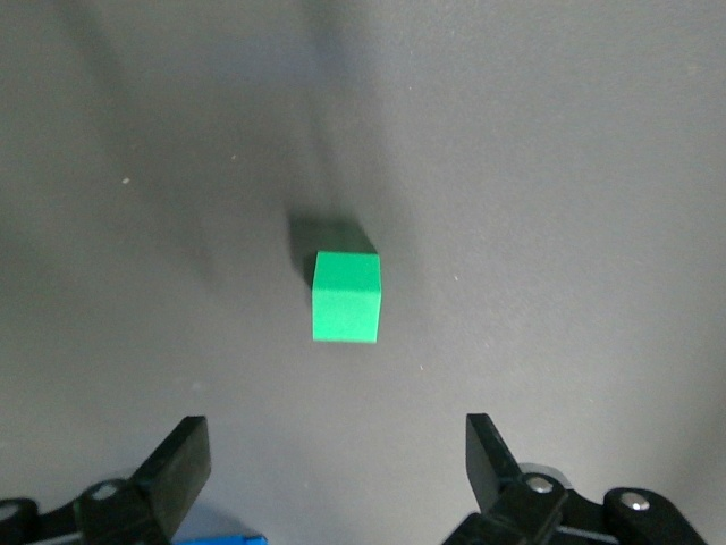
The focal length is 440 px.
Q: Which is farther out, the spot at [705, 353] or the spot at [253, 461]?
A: spot at [253, 461]
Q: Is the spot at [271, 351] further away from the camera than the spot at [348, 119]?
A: Yes.
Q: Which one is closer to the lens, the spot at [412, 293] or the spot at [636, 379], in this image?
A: spot at [412, 293]
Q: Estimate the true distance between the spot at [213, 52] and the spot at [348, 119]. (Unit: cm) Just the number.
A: 6.4
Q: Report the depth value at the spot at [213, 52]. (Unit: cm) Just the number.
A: 18.6
